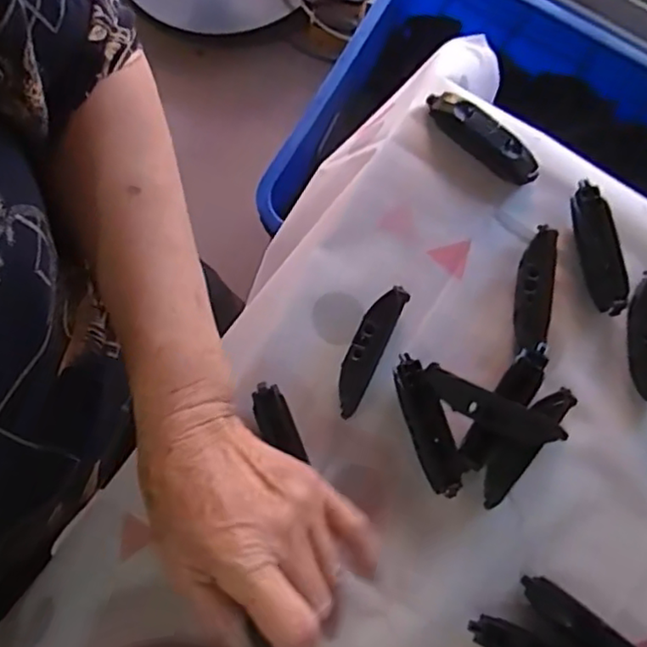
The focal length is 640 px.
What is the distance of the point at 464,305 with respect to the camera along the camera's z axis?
393 mm

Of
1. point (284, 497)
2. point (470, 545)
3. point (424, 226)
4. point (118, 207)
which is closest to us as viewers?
point (284, 497)

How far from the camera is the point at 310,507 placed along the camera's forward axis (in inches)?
12.07

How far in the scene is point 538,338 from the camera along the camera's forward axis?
0.38 metres

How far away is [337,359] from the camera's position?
0.38m

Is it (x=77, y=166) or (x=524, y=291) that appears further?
(x=524, y=291)

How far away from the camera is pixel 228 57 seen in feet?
3.45

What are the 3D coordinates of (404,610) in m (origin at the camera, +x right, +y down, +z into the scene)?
(0.045, 0.160, 0.351)

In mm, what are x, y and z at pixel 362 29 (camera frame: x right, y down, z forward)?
(45, -345, 763)

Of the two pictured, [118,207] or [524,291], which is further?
[524,291]

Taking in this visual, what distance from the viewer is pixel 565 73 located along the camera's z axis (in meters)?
0.83

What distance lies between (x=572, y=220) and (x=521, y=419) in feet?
0.45

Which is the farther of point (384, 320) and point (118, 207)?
point (384, 320)

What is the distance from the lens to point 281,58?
41.76 inches

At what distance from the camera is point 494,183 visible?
411 millimetres

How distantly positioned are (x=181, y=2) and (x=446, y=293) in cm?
84.4

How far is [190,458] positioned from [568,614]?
0.22 meters

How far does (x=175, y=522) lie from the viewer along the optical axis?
11.48 inches

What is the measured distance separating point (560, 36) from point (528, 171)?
488 millimetres

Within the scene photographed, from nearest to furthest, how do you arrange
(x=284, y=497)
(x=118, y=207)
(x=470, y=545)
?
1. (x=284, y=497)
2. (x=118, y=207)
3. (x=470, y=545)

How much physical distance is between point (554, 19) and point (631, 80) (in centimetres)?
11.8

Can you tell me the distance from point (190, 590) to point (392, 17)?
71.3 centimetres

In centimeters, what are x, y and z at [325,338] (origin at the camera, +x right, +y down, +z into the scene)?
(0.1, 0.9, 38.3)
